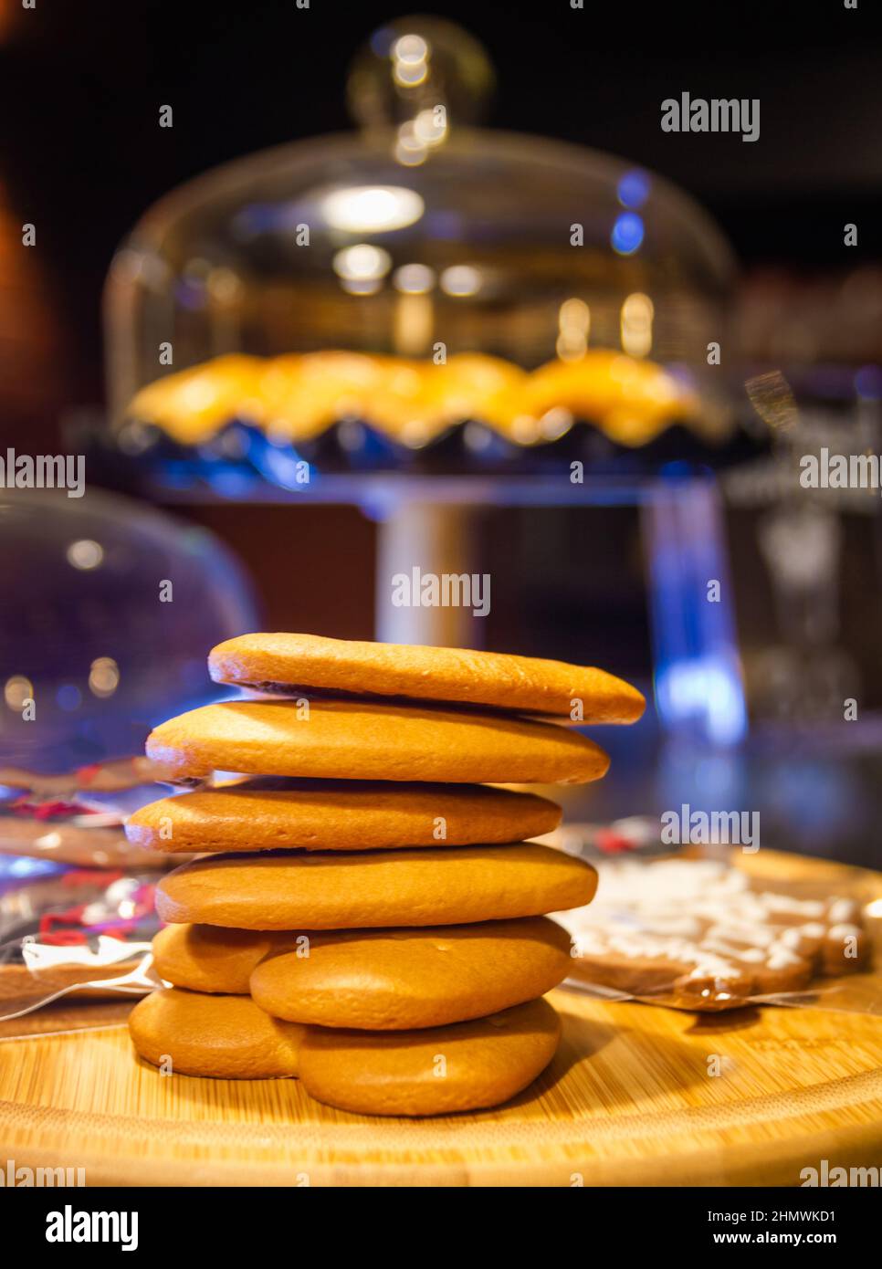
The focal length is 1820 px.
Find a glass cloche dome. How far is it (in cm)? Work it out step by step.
Position in the image: (420, 292)
Endpoints: (106, 297), (729, 282)
Apparent size = √((729 − 106)² + (297 − 282)²) = 623 px
True size ≈ 25.0 cm
Distance = focal length × true size / apparent size = 1820 × 25.0 / 623 = 73.0 cm
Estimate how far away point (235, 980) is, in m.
0.412
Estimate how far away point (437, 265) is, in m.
0.736
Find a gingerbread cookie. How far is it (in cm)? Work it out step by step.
Position in the image: (372, 742)
Endpoints: (152, 735), (604, 754)
Apparent size = √((604 − 152)² + (754 − 735)²) = 452 px
True size ≈ 10.0 cm
Distance = focal length × true size / apparent size = 1820 × 10.0 / 452 = 40.3 cm
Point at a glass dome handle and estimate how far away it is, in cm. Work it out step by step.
Position in the image: (419, 83)
Endpoints: (349, 107), (488, 58)
Apparent size = √((488 − 349)² + (107 − 58)²) = 147 px
True size ≈ 5.9 cm
Distance = focal length × true size / apparent size = 1820 × 5.9 / 147 = 73.0 cm
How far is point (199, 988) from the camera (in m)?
0.414
